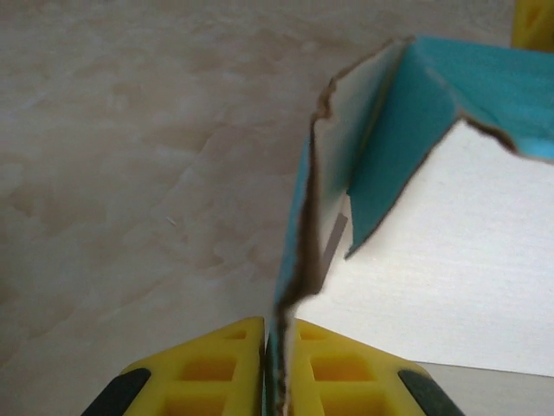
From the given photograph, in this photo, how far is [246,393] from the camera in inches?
2.24

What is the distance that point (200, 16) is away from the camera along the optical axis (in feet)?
0.975

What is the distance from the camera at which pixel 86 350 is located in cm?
14.1

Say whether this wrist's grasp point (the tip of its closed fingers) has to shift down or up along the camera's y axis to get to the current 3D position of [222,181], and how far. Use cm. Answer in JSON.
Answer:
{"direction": "up", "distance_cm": 5.1}

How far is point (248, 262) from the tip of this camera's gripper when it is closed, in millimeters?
78

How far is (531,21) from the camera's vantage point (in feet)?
0.296

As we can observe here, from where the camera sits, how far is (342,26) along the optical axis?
31.1cm

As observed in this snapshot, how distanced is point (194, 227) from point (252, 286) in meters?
0.044

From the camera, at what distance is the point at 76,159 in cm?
19.6

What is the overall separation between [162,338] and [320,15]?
0.310 m

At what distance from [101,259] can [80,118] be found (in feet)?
0.342

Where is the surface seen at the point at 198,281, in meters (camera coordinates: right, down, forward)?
(-0.035, 0.034, 0.163)

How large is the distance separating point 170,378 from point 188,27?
295mm

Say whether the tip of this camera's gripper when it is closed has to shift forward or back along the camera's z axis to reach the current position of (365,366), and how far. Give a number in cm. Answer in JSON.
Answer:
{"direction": "back", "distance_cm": 2.5}

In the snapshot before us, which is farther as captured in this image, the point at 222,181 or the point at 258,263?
the point at 222,181

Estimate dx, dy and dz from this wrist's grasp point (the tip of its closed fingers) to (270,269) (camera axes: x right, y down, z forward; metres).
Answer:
(-0.001, -0.005, 0.076)

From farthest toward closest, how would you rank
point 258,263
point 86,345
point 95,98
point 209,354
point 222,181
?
point 95,98
point 222,181
point 258,263
point 86,345
point 209,354

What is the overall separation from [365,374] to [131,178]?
0.167 metres

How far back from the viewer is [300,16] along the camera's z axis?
0.314m

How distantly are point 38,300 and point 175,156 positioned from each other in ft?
0.334

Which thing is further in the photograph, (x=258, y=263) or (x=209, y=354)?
(x=258, y=263)

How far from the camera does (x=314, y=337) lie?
0.079 meters

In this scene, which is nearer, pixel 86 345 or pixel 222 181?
pixel 86 345

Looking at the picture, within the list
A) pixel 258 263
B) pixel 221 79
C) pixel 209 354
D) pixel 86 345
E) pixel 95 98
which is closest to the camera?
pixel 209 354

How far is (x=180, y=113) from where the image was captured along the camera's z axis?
22.6cm

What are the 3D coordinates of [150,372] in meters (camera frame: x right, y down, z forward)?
(-0.023, 0.030, 0.063)

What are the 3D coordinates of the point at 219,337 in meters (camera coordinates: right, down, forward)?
(-0.012, 0.029, 0.078)
